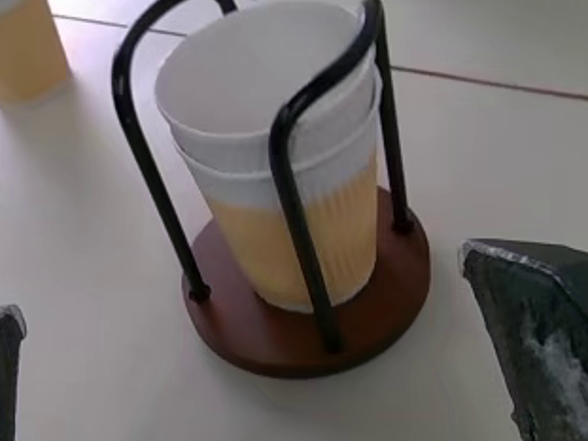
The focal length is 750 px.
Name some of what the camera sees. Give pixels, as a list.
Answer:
- wire cup holder (309, 315)

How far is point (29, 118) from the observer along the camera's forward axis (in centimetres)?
43.4

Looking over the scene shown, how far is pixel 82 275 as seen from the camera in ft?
1.07

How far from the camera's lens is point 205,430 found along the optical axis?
0.26m

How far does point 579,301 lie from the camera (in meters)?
0.08

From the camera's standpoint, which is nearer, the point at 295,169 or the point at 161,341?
the point at 295,169

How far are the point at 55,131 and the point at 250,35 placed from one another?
0.661 feet

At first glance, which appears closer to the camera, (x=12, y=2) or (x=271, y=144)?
(x=271, y=144)

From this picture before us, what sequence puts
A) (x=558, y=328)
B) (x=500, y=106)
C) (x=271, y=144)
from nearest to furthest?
(x=558, y=328) < (x=271, y=144) < (x=500, y=106)

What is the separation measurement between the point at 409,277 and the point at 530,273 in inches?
8.33

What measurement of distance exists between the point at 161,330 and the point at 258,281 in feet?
0.16

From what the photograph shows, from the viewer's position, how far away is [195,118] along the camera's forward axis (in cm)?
25.2

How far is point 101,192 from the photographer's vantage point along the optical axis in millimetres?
372

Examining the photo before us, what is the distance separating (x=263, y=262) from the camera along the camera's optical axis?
269mm

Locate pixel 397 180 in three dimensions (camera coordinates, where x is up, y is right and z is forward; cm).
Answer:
(1.5, 3.8, 29.0)

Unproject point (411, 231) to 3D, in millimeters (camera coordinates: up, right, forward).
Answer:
(-5, 46, 311)

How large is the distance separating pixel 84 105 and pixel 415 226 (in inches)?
8.67

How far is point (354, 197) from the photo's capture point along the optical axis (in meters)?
0.26
